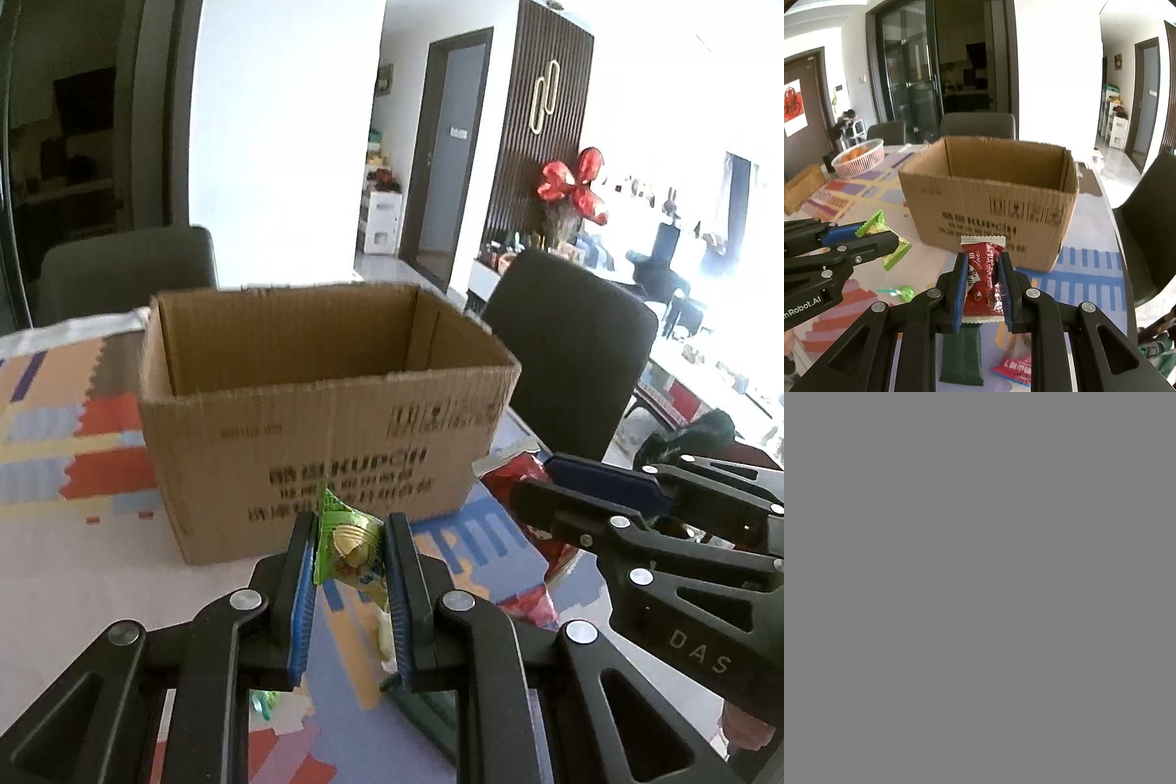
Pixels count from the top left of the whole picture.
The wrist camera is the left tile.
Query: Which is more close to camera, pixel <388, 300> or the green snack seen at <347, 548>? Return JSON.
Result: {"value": "green snack seen at <347, 548>"}
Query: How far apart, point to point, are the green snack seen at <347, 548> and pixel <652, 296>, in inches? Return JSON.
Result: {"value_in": 157.0}
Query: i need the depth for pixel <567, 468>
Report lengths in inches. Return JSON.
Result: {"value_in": 6.2}
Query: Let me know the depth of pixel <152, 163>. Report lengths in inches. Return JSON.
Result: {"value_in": 42.6}
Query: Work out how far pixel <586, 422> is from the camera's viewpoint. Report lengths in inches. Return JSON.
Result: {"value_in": 28.2}
